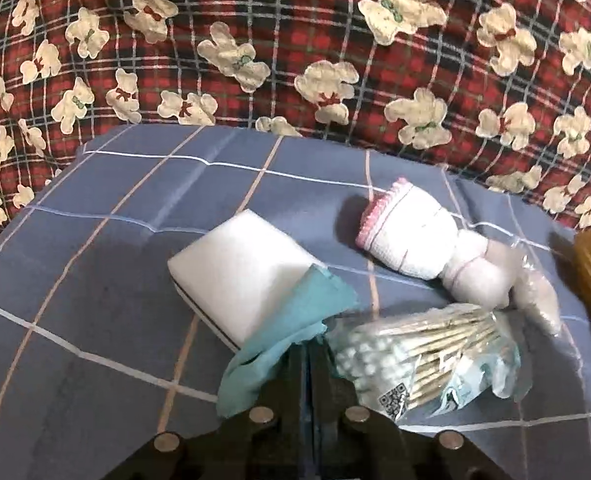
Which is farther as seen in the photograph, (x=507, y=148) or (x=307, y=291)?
(x=507, y=148)

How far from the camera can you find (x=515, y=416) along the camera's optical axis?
0.12 m

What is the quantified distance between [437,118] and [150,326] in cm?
30.7

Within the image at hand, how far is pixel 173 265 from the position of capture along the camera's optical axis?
0.434 feet

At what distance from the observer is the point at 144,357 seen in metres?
0.12

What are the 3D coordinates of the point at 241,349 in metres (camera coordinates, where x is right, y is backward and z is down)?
(-0.021, -0.109, 0.041)

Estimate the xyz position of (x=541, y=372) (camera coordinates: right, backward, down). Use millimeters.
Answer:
(165, -138, 82)

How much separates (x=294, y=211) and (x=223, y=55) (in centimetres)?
18.4

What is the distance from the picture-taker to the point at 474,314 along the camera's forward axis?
5.13 inches

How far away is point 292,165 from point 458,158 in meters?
0.19

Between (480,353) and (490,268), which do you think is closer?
(480,353)

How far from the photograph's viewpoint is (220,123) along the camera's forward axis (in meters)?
0.33

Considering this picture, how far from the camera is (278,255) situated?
0.473 ft

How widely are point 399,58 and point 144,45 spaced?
0.26m

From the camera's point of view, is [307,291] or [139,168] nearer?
[307,291]

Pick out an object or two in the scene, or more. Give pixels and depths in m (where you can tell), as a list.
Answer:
- small clear plastic bag (535,295)
- blue checked sheet (101,281): 0.146 m
- white foam block (240,276): 0.133 m
- teal cloth (279,330): 0.112 m
- pink cuff (413,242): 0.172 m

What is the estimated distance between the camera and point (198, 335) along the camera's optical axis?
135mm

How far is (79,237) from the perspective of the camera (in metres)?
0.17
